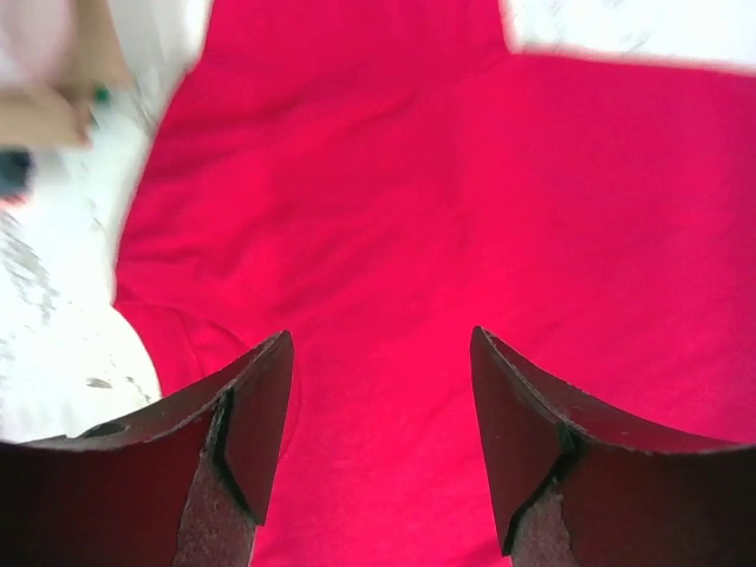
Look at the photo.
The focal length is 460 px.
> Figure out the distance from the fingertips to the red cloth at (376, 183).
16.9 cm
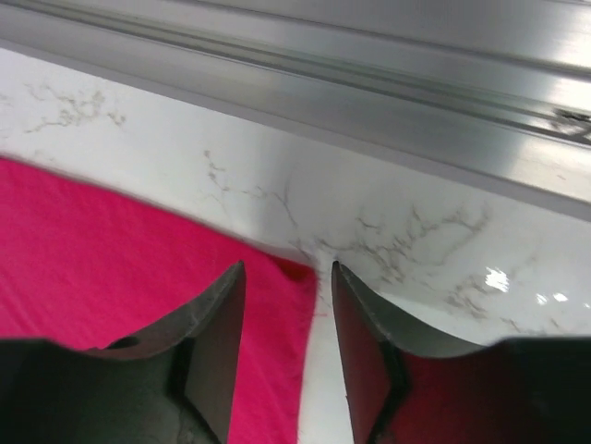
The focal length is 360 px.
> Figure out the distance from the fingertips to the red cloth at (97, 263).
15.0 cm
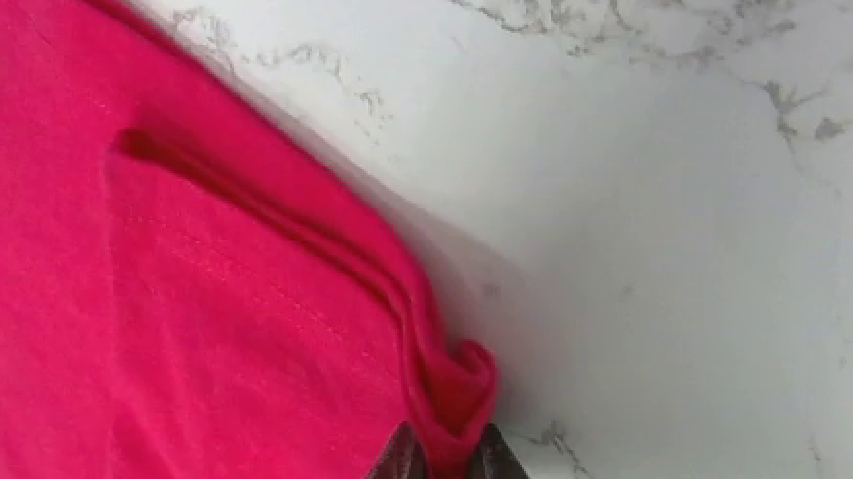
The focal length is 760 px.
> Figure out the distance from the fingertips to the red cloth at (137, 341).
9.0 cm
